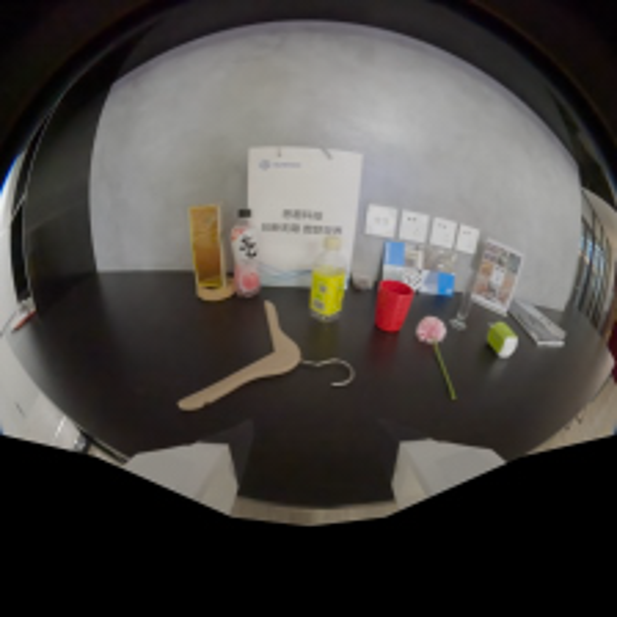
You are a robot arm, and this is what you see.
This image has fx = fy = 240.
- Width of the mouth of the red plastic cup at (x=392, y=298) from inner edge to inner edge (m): 0.059
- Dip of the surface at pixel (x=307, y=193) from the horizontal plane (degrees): 86
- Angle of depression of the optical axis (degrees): 30
